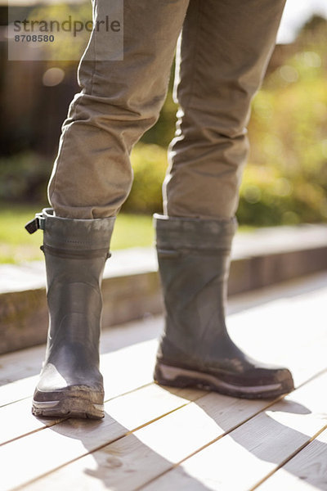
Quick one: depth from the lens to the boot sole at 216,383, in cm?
204.1 cm
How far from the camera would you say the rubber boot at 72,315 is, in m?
1.855 m
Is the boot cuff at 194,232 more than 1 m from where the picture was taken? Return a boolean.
true
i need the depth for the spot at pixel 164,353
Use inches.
82.2 in
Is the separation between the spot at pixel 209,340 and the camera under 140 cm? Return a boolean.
false
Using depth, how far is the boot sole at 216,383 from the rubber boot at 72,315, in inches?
14.3 in
